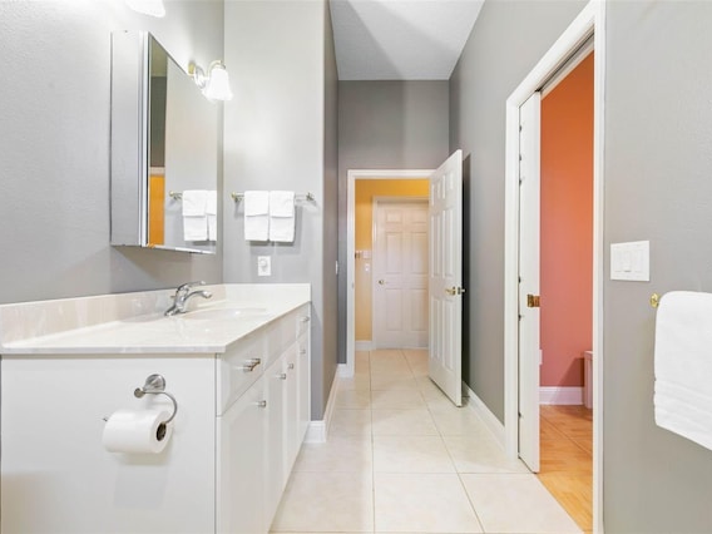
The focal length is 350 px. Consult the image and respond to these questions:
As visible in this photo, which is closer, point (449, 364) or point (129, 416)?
point (129, 416)

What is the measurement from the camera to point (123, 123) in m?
1.28

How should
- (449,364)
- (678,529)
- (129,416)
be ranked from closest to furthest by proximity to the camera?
(129,416), (678,529), (449,364)

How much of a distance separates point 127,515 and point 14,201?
81 centimetres

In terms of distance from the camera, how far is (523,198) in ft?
6.29

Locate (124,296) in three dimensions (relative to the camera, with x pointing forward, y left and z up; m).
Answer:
(1.28, 0.83, -0.11)

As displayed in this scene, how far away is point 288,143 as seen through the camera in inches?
85.3

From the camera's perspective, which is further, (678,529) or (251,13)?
(251,13)

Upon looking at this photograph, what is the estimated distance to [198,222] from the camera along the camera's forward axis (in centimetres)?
182

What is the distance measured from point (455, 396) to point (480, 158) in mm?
1787

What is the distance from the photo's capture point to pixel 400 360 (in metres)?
4.15

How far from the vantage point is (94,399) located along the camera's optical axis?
831 mm

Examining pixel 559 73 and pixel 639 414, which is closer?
pixel 639 414

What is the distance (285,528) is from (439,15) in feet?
10.7

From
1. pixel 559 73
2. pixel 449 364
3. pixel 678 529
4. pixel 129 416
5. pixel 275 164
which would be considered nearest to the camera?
pixel 129 416

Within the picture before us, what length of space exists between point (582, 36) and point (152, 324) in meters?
1.92

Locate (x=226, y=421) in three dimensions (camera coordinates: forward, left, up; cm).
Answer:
(88, 32, -38)

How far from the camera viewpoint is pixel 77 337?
37.3 inches

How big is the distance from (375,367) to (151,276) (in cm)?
278

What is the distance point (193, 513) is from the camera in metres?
0.83

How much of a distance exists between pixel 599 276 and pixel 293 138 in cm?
175

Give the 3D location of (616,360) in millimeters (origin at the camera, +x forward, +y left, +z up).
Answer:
(1181, -869, -312)

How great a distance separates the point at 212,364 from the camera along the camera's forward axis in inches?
33.0
